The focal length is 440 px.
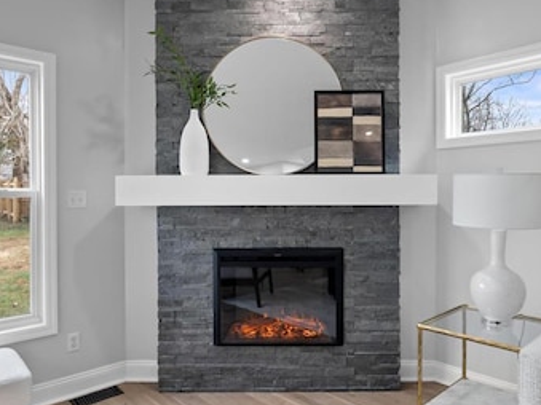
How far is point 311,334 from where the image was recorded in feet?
9.13

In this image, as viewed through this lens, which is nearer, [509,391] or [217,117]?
[509,391]

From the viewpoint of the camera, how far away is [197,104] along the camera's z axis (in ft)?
8.82

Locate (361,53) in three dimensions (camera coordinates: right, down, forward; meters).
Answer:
(0.58, -0.94, 2.75)

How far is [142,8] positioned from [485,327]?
2.79 m

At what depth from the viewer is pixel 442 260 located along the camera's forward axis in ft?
9.13

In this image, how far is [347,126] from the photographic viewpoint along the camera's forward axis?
268 cm

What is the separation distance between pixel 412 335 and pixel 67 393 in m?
2.18

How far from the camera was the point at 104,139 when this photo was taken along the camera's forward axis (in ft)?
9.46

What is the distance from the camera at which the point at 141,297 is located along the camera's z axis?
2966 millimetres

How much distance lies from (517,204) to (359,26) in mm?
1492

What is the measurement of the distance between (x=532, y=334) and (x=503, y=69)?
59.8 inches

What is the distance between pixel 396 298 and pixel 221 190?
129cm

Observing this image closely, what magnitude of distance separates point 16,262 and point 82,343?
2.06 feet

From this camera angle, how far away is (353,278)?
108 inches

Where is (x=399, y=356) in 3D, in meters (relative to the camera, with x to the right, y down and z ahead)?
(0.84, 0.99, 2.74)

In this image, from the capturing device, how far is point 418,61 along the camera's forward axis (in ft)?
9.20

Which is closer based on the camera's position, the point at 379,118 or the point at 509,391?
the point at 509,391

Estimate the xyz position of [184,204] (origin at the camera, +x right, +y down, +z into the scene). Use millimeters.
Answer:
(-492, 17, 2627)

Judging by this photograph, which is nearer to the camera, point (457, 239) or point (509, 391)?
point (509, 391)

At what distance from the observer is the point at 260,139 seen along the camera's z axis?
9.13ft
